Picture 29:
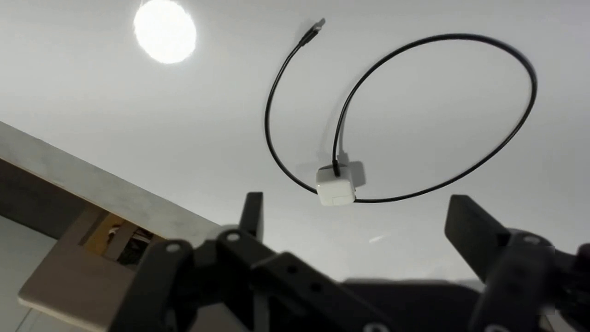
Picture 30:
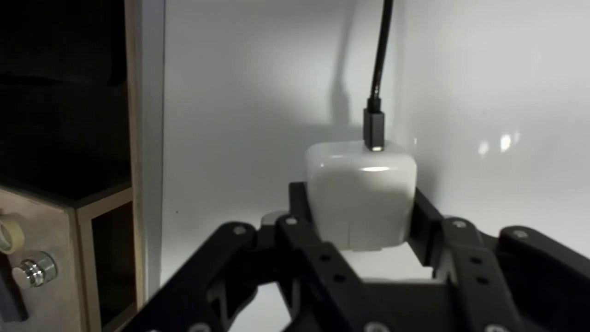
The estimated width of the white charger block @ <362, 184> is 2 inches.
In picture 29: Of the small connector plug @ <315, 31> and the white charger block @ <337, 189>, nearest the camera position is the small connector plug.
